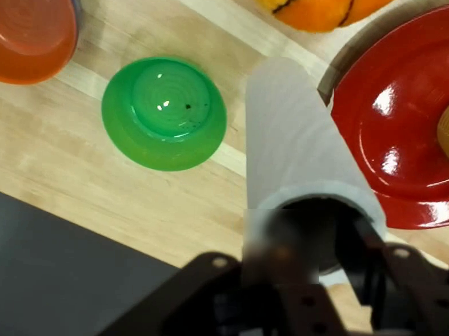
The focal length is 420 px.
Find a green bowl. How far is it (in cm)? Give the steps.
Pixel: (163, 157)
Opposite edges: (101, 114), (226, 114)
Size in pixels = 226 - 101 = 125 px
Actual size: about 11.8 cm
Depth = focal length * actual size / size in pixels = 420 * 11.8 / 125 = 39.6 cm
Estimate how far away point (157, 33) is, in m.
0.399
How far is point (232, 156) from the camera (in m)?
0.473
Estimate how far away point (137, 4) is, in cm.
38.5
